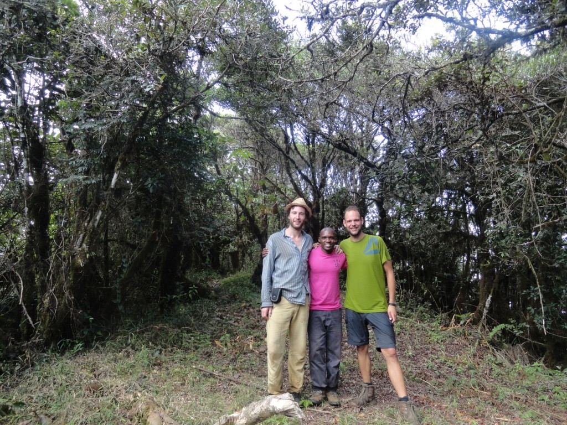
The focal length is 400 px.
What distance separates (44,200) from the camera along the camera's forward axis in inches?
227

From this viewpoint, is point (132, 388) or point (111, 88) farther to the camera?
point (111, 88)

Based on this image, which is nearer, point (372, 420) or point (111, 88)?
point (372, 420)

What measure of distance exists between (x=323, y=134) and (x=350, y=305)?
480cm

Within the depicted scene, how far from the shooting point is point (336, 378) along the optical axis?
4.19m

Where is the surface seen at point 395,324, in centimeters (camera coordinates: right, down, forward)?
(215, 215, 758)

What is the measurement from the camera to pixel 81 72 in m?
5.39

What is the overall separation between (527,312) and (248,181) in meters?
7.30

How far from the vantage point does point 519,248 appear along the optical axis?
617 cm

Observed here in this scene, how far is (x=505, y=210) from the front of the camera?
451cm

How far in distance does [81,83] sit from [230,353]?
445 centimetres

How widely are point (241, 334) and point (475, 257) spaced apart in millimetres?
5520

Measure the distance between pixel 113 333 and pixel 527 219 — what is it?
6927mm

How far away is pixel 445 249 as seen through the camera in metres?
9.11

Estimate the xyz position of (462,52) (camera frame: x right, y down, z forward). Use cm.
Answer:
(239, -214, 529)

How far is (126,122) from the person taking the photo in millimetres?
5902

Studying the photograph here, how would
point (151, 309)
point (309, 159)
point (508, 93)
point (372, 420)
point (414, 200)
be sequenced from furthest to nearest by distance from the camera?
point (309, 159)
point (414, 200)
point (151, 309)
point (508, 93)
point (372, 420)

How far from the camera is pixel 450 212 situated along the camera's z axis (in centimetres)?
868

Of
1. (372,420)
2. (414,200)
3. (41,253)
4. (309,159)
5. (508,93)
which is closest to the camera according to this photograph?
(372,420)

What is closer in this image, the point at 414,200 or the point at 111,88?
the point at 111,88

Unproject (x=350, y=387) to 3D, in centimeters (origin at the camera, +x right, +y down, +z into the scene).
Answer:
(80, 211, 476)

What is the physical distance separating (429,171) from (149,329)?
5584 millimetres

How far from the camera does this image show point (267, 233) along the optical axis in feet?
35.4
